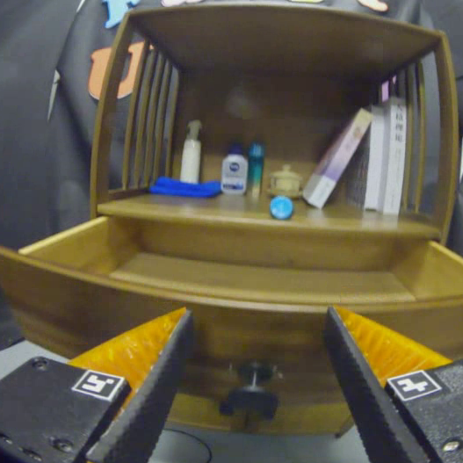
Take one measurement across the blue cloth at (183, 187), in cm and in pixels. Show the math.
True size ~ 14.8 cm
Opposite edges: (152, 185), (220, 190)
Apparent size = sqrt((220 - 152)**2 + (190 - 185)**2) = 68 px
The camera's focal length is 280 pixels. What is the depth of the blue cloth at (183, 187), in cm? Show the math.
Depth = focal length * true size / apparent size = 280 * 14.8 / 68 = 60.9 cm
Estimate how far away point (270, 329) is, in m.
0.145
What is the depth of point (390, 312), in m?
0.143
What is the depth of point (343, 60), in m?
0.538
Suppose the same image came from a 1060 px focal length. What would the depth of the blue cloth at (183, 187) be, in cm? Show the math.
Depth = focal length * true size / apparent size = 1060 * 14.8 / 68 = 230.7 cm
